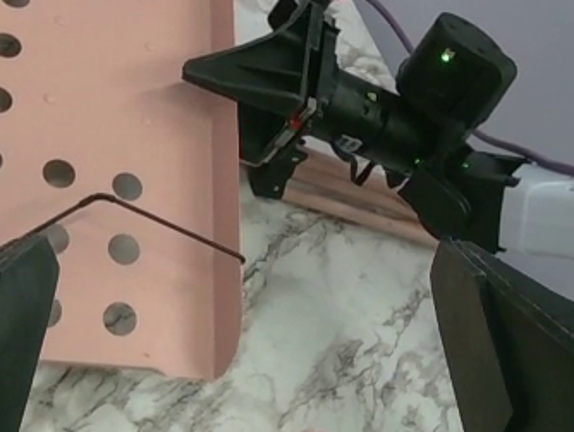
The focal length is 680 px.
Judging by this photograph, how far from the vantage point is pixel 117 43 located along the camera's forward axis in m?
0.47

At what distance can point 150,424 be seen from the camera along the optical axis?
17.55 inches

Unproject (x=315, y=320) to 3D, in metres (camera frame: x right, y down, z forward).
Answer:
(0.024, 0.090, 0.593)

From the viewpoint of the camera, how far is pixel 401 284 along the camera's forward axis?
0.70 meters

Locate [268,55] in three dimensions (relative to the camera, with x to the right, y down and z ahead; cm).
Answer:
(-1.3, -11.3, 47.1)

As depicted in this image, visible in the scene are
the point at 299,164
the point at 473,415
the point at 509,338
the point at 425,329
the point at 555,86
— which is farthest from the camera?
the point at 555,86

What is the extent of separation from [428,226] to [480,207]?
0.131 feet

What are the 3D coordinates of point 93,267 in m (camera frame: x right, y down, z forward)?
(-0.113, 0.030, 0.394)

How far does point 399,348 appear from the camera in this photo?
66.2cm

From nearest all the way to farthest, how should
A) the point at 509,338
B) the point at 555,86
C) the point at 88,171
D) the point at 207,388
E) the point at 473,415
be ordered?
1. the point at 509,338
2. the point at 473,415
3. the point at 88,171
4. the point at 207,388
5. the point at 555,86

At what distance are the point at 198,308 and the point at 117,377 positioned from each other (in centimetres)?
7.9

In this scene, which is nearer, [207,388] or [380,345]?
[207,388]

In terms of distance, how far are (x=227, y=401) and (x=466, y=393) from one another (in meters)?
0.38

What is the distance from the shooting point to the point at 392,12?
87.6cm

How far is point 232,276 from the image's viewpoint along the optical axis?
16.28 inches

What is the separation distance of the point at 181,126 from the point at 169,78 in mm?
41

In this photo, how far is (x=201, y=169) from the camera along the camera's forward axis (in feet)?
1.49

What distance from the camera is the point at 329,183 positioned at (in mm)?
646

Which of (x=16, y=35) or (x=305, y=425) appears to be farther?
(x=305, y=425)

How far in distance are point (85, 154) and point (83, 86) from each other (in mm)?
51

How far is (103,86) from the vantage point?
44.8 centimetres

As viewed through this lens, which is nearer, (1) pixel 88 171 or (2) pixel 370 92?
(1) pixel 88 171

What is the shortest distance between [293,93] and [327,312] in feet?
0.76
